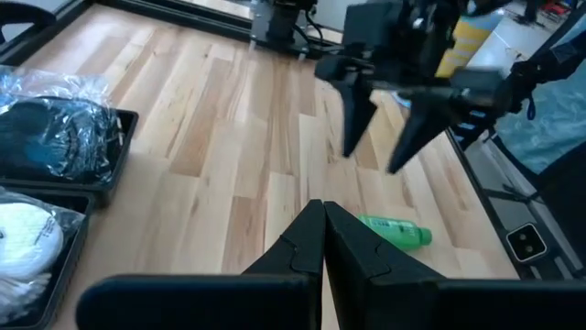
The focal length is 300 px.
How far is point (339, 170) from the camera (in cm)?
45.9
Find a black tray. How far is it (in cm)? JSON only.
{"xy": [76, 201], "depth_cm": 26.4}
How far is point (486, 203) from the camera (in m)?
0.505
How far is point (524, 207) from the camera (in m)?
2.105
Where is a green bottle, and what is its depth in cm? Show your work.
Position in the image: (407, 236)
Edges: (360, 215), (427, 244)
Span in the image = sqrt((427 - 360)**2 + (244 - 215)**2) = 73 px
Physical span ~ 9.9 cm
Distance = focal length * physical span / span in the image = 300 * 9.9 / 73 = 40.7 cm
